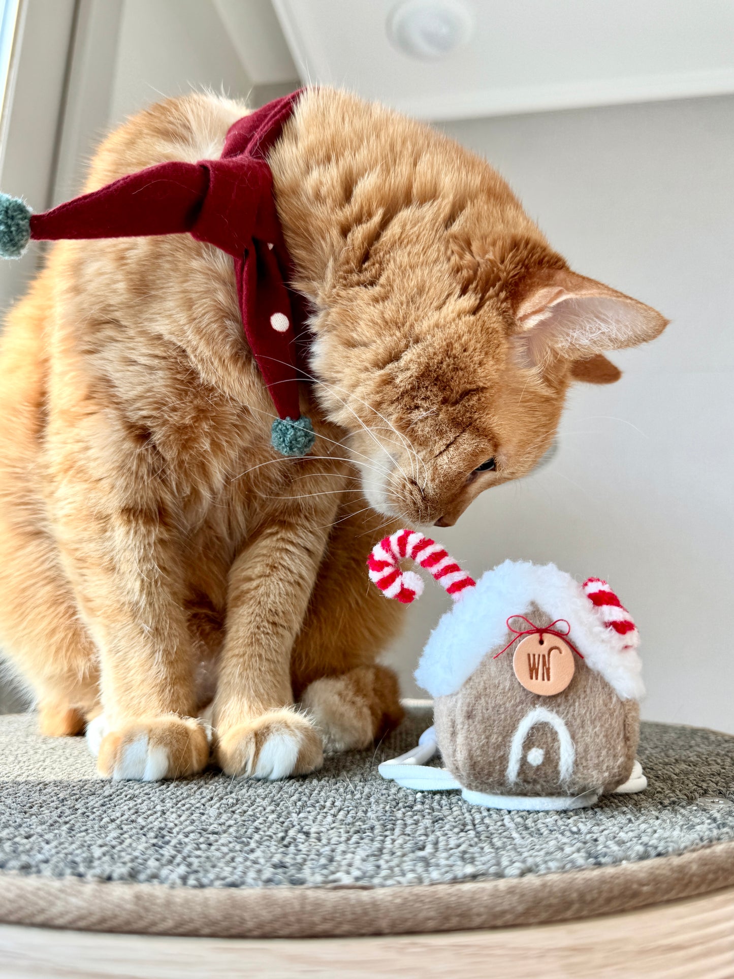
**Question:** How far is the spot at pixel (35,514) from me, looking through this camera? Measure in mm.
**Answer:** 525

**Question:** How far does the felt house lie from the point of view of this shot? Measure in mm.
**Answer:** 361

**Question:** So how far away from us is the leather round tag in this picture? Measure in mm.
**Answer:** 364

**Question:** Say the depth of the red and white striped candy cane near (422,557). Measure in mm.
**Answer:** 404

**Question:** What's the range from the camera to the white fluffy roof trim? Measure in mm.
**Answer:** 374

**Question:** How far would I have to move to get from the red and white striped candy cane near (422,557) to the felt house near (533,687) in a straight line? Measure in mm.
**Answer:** 71

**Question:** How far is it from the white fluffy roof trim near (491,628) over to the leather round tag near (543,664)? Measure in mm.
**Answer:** 23

